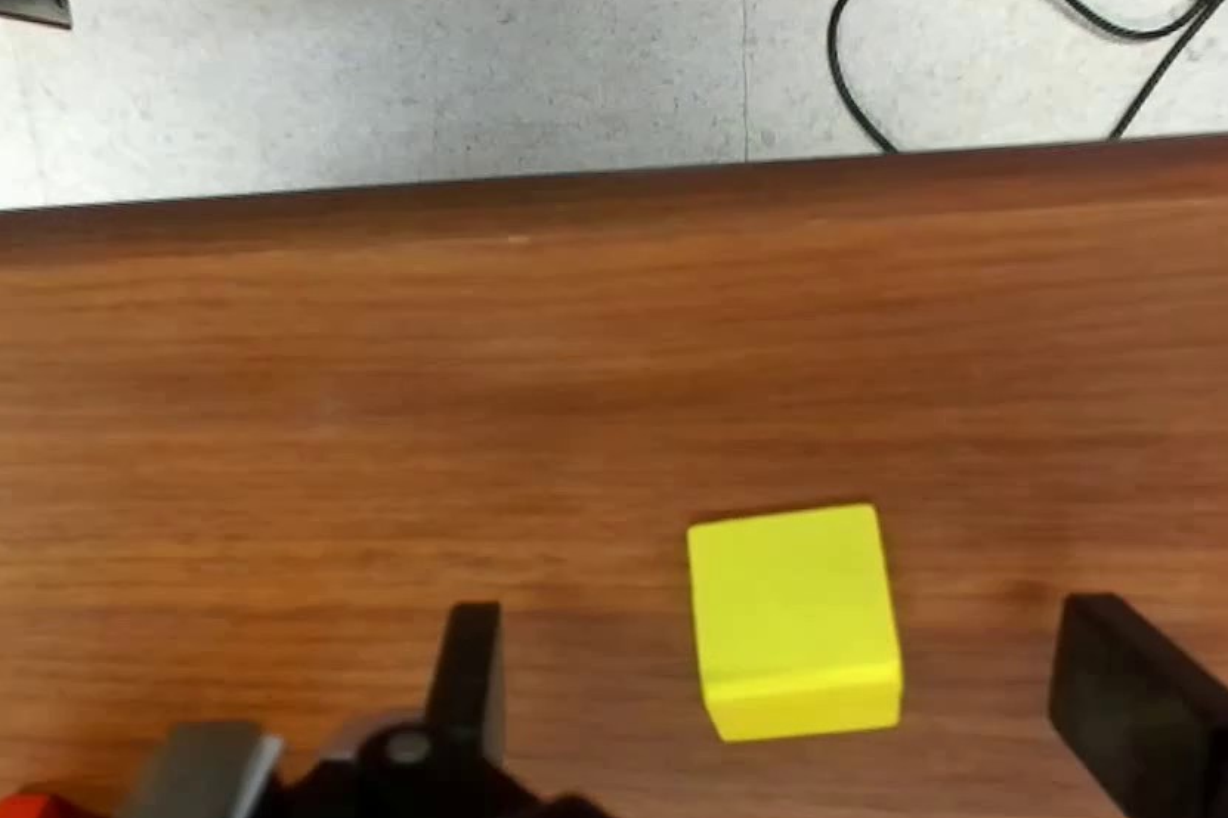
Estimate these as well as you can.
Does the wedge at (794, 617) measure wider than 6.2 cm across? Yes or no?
no
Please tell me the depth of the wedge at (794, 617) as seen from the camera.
16.9 cm
